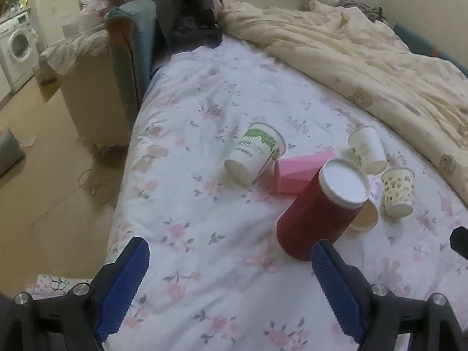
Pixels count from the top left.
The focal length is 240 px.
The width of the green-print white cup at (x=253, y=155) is 6 centimeters.
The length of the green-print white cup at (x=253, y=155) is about 10 centimeters.
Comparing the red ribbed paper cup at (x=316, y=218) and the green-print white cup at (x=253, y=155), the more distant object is the green-print white cup.
